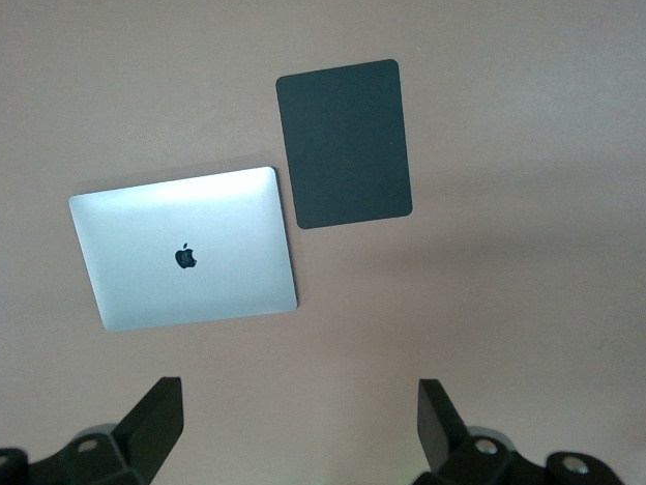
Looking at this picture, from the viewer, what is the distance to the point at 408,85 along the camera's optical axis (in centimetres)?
53.3

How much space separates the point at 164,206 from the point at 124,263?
4.30 inches

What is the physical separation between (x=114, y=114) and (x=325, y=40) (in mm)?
307

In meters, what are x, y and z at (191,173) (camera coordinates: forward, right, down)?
(0.569, -0.187, -0.097)

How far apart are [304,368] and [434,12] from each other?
0.532 meters

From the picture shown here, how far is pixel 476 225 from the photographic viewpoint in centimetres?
56.9

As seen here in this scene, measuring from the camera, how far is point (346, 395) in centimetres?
63.4

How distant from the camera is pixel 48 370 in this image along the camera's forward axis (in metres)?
0.645

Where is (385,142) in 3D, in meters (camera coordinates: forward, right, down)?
(0.548, 0.085, -0.136)

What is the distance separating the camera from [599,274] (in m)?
0.576

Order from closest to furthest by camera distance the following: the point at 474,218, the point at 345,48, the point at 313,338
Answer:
the point at 345,48, the point at 474,218, the point at 313,338

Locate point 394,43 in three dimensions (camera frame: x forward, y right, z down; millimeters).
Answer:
(522, 94, -259)

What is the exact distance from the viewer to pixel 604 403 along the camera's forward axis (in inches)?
24.39

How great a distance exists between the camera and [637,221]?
0.558 m

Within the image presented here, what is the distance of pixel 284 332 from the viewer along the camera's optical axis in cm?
61.4

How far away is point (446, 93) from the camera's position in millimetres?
533

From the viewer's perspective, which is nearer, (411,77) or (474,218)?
(411,77)

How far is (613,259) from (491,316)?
18.9 centimetres

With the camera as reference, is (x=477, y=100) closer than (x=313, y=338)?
Yes

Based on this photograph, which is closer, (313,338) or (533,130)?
(533,130)

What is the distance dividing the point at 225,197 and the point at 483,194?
1.189ft

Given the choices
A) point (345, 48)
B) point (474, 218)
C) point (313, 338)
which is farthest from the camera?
point (313, 338)

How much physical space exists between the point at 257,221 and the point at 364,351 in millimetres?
258
